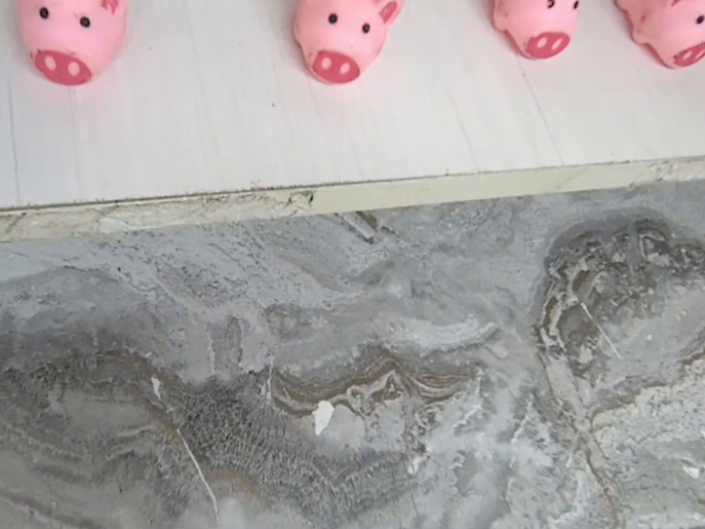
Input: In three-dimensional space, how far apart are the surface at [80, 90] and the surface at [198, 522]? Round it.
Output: 13 cm
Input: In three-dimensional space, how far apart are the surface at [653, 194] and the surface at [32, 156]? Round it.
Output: 29 cm
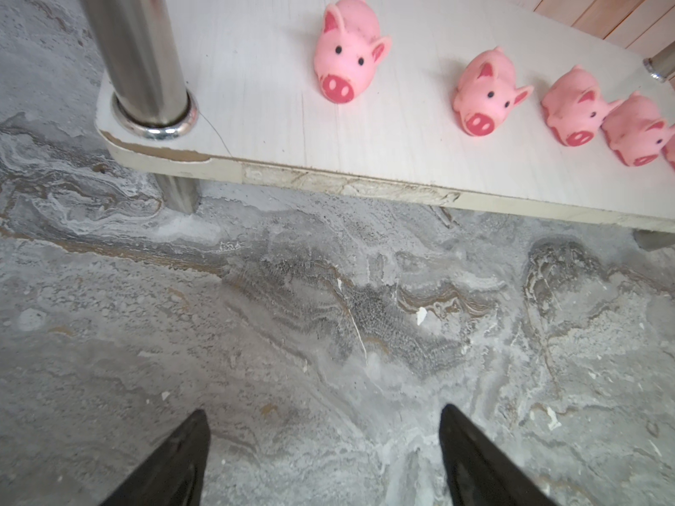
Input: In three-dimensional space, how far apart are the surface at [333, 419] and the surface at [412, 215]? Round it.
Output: 15 cm
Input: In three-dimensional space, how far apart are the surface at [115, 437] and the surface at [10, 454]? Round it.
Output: 4 cm
